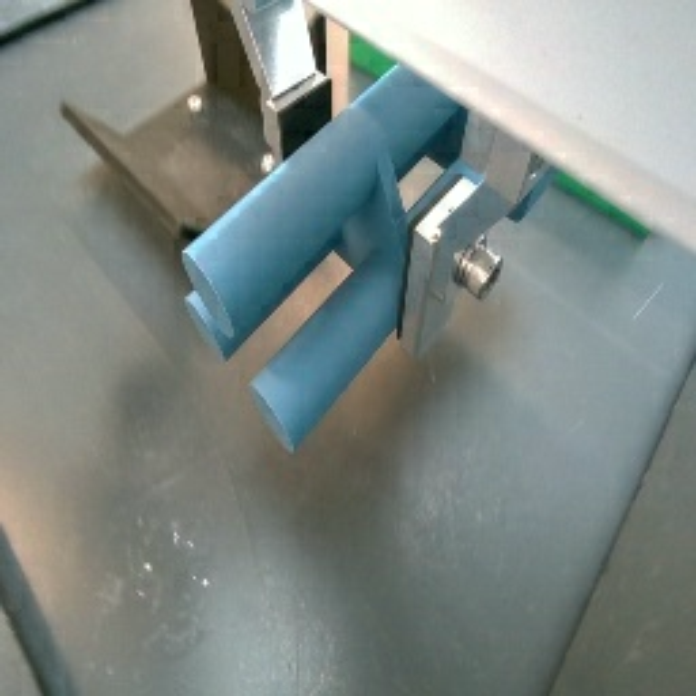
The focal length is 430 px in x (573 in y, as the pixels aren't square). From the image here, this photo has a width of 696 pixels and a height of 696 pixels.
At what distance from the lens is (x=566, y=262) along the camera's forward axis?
237mm

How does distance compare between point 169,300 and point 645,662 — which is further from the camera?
point 169,300

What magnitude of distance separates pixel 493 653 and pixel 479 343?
0.346 ft

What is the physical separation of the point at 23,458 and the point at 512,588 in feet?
0.701

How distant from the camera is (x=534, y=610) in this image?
0.522 ft

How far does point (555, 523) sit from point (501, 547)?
0.025m

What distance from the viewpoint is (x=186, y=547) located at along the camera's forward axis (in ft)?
0.561

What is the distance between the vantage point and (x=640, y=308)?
0.728ft

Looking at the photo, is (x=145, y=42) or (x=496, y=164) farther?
(x=145, y=42)

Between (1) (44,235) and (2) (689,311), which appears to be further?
(1) (44,235)

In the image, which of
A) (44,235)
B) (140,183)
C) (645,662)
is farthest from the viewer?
(44,235)

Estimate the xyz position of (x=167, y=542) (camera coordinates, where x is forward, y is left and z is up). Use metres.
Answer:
(0.172, 0.071, -0.060)

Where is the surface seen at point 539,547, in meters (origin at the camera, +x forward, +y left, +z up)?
(0.169, -0.080, -0.060)

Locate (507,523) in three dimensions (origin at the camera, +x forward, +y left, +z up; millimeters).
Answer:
(174, -69, -54)

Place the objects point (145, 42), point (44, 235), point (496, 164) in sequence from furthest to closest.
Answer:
point (145, 42) > point (44, 235) > point (496, 164)

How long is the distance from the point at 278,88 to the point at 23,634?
0.574 ft

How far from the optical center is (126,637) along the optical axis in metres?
0.157

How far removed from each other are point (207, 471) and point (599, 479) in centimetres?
17.0

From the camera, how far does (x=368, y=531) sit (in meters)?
0.173

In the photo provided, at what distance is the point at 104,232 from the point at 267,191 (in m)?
0.192

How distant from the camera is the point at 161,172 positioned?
0.263 metres

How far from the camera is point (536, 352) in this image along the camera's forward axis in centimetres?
21.1

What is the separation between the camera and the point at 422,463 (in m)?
0.186
